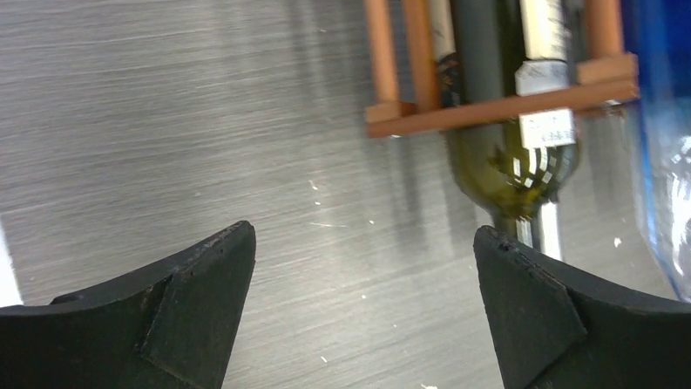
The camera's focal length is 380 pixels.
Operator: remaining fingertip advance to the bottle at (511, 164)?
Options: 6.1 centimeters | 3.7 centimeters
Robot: 6.1 centimeters
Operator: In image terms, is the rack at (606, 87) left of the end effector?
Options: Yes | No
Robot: No
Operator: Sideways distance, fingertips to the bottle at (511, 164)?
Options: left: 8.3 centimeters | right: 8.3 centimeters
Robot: right: 8.3 centimeters
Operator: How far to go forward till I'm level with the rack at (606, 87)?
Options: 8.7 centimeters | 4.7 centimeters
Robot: 4.7 centimeters
